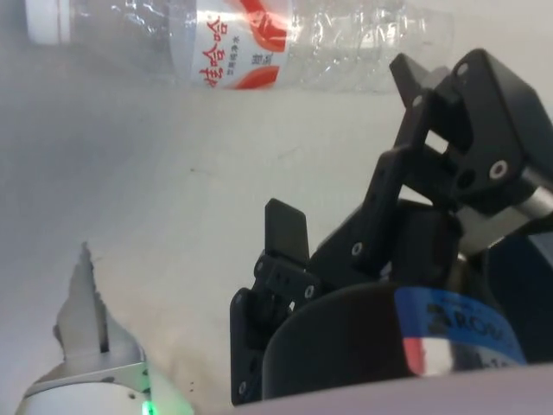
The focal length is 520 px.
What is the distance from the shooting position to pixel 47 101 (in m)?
0.315

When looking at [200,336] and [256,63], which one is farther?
[200,336]

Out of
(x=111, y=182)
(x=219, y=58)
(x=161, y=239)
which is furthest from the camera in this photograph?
(x=161, y=239)

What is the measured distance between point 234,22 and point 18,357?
0.367 metres

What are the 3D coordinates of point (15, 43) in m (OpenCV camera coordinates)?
(-0.141, -0.094, 0.286)

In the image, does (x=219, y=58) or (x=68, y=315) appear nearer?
(x=219, y=58)

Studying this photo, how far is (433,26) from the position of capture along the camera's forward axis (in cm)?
29.4

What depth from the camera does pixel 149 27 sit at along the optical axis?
24.6 centimetres

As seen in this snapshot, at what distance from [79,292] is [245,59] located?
275 mm

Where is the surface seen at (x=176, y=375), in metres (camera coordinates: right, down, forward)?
(-0.112, 0.175, 0.582)

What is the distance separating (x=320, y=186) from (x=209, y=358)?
0.257 metres

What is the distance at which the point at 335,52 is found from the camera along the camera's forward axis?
0.279 m

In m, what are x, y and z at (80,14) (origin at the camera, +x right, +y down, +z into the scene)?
(-0.090, -0.093, 0.242)

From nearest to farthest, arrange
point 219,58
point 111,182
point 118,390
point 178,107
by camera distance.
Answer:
point 219,58
point 178,107
point 111,182
point 118,390

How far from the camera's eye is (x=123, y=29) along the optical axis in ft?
0.811

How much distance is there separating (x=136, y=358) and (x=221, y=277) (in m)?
0.124

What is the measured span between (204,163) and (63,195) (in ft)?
0.327

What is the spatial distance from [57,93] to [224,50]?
0.120 meters

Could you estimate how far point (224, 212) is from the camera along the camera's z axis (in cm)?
43.0

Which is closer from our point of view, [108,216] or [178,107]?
[178,107]

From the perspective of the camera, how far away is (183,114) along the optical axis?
35.1 centimetres

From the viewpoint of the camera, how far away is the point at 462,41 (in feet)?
1.257

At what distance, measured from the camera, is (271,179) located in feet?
1.378
